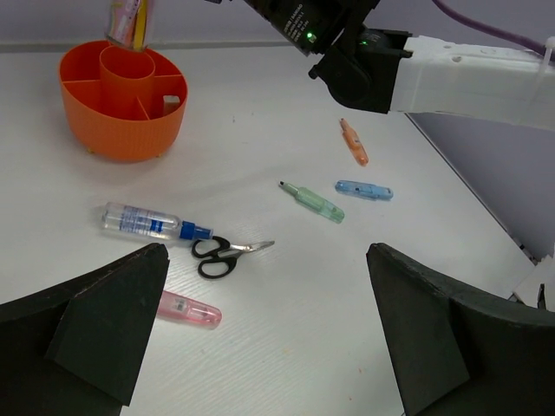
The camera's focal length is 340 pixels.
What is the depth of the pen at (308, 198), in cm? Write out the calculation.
Physical size ~ 11.8 cm
Edges: (279, 182), (342, 218)
Size in pixels = sqrt((342 - 279)**2 + (218 - 182)**2) = 73 px
Depth = focal length * physical size / size in pixels = 340 * 11.8 / 73 = 55.0 cm
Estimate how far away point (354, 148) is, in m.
0.661
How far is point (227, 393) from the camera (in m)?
0.363
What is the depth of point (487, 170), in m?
0.763
